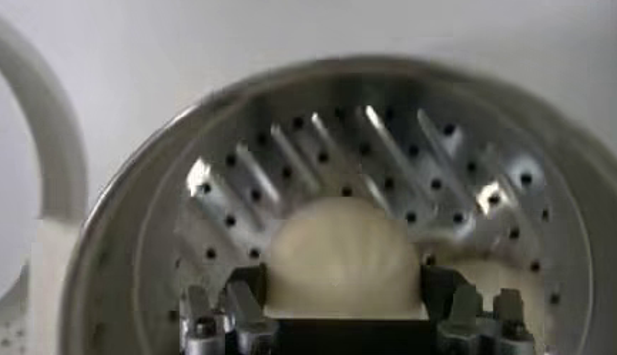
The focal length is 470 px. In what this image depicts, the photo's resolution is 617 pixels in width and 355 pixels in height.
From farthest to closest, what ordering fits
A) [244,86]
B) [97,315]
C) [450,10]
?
[450,10]
[97,315]
[244,86]

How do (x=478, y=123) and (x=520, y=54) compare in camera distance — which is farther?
(x=520, y=54)

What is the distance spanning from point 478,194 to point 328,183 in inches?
3.50

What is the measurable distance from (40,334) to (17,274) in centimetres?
22.2

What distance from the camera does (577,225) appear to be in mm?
265

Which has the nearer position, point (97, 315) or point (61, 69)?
point (97, 315)

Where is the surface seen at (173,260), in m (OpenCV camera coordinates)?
(-0.085, 0.052, 0.296)

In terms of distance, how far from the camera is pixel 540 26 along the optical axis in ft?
1.266

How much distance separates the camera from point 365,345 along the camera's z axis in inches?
6.10

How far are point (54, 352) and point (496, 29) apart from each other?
39.2 centimetres

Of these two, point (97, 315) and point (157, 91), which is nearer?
point (97, 315)

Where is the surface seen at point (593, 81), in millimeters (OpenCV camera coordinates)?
(246, -82, 391)

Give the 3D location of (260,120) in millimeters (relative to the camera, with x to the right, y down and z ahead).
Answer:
(-28, -33, 270)

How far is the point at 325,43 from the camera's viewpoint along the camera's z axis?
39.8cm

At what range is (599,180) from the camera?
207 millimetres

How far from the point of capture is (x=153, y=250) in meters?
0.287

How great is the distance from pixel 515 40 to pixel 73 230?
361 millimetres

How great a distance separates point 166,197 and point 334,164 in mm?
101

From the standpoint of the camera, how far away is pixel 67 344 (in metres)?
0.239

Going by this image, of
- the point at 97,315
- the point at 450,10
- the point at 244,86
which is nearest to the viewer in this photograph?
the point at 244,86

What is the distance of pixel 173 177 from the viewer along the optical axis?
0.275 meters

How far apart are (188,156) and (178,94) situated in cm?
16.0

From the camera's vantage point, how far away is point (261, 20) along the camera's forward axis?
397mm
